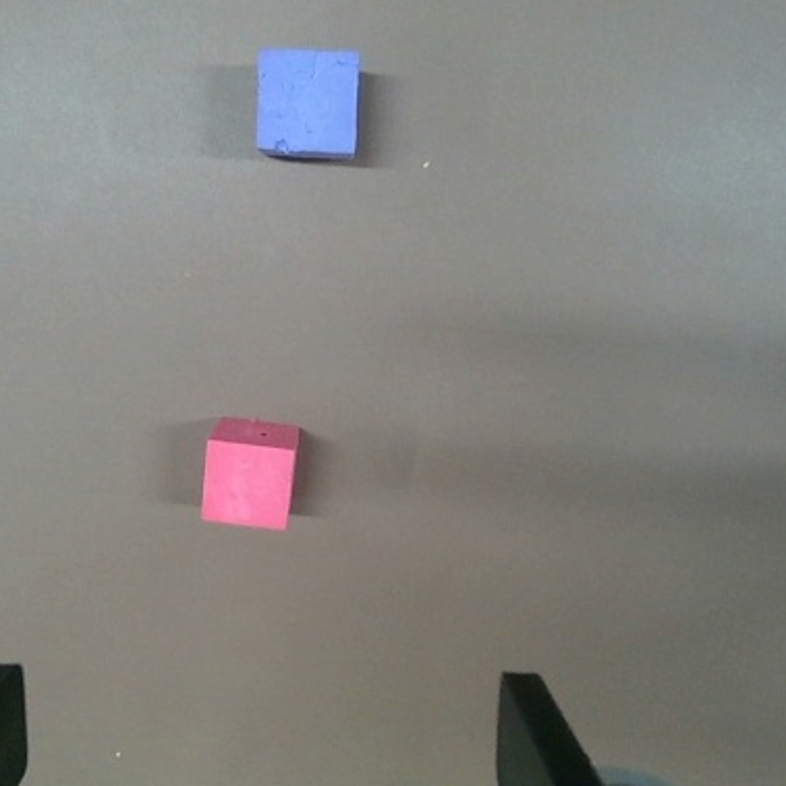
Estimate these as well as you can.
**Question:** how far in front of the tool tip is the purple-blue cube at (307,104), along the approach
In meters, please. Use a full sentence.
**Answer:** Along where the gripper points, the separation between its tips and the purple-blue cube at (307,104) is 0.344 metres.

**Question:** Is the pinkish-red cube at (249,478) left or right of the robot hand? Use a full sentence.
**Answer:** Horizontally, the pinkish-red cube at (249,478) is offset from the gripper to the left.

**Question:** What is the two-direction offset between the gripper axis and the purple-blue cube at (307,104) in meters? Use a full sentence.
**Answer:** In the wrist camera view, aligning the jaws with the purple-blue cube at (307,104) takes a move of 0.006 metres to the right and 0.221 metres up.

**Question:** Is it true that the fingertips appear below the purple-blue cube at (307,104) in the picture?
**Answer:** Yes.

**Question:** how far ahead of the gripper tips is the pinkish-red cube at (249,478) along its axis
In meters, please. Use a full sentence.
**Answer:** The fingertips would draw even with the pinkish-red cube at (249,478) after a forward move of 0.385 metres.

